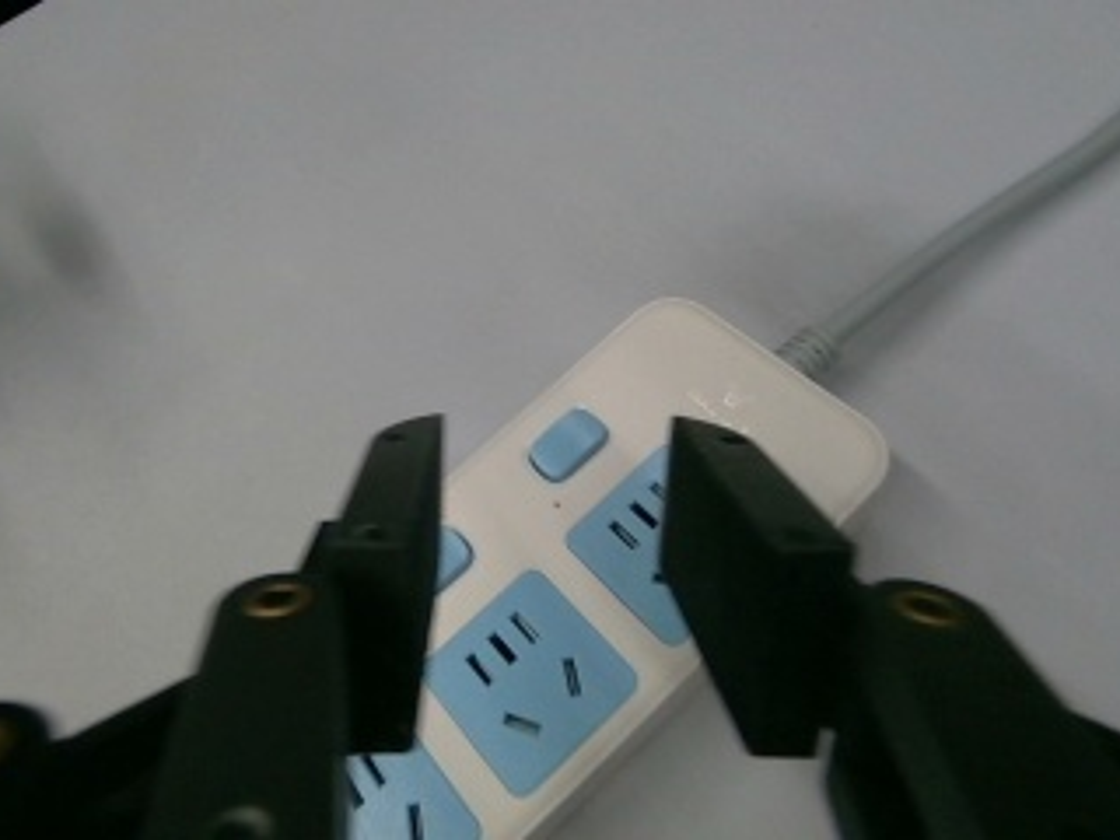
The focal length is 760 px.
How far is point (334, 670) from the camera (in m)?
0.061
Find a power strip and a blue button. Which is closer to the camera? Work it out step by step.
Power strip: at (565, 663), depth ≈ 15.7 cm
Blue button: at (575, 439), depth ≈ 18.1 cm
Compare the depths: 15.7 < 18.1
Closer to the camera: power strip
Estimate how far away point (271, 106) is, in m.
0.328
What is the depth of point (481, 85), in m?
0.298
